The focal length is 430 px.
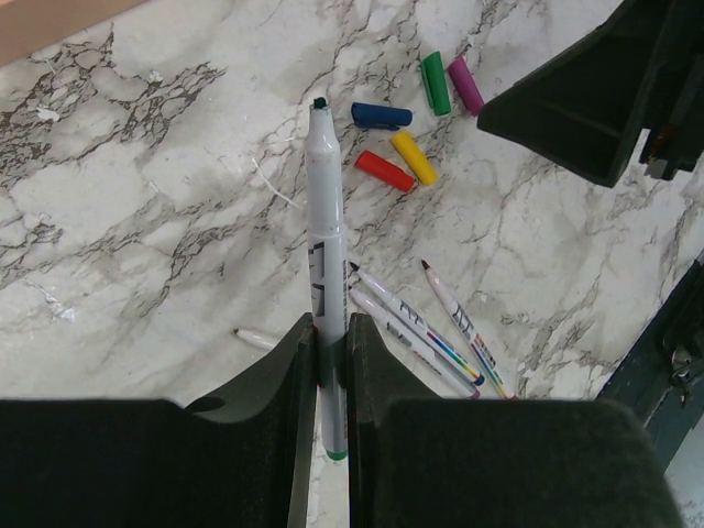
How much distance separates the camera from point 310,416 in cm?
11.0

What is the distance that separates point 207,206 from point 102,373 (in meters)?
0.10

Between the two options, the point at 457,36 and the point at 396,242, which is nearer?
the point at 396,242

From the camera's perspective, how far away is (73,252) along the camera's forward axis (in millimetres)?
214

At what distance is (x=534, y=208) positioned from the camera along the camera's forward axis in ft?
1.14

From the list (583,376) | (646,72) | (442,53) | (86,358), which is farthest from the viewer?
(583,376)

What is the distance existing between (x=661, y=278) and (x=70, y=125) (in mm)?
495

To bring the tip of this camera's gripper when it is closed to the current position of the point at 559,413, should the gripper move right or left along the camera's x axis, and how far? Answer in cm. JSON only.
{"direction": "right", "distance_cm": 2.3}

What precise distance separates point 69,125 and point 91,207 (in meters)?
0.04

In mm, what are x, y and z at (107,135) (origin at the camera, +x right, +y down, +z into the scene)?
(-128, -69, 220)

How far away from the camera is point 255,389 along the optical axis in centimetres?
8.2

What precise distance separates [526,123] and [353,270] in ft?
0.43

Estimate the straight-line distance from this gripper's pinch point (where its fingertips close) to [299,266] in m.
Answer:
0.12

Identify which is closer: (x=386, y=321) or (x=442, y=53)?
(x=386, y=321)

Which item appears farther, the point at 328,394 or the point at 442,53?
the point at 442,53

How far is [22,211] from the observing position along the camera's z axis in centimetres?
20.5

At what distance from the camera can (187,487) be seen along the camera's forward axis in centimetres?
4.0

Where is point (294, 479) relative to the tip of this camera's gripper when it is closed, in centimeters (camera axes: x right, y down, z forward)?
(-0.5, 2.1, -6.8)

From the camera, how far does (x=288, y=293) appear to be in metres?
0.26

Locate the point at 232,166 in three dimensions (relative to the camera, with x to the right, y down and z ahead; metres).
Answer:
(-0.071, -0.059, 0.247)

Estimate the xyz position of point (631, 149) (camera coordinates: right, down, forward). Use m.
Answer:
(0.118, -0.052, 0.182)

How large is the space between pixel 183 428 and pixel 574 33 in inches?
17.48

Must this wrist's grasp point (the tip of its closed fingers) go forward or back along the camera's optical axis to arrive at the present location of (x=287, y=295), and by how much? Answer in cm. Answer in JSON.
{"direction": "forward", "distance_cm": 11.1}

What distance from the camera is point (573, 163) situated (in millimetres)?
201

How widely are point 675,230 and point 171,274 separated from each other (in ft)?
1.53

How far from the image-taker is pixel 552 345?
35.5 centimetres

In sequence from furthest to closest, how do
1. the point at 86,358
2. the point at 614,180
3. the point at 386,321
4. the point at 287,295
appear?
the point at 386,321
the point at 287,295
the point at 86,358
the point at 614,180
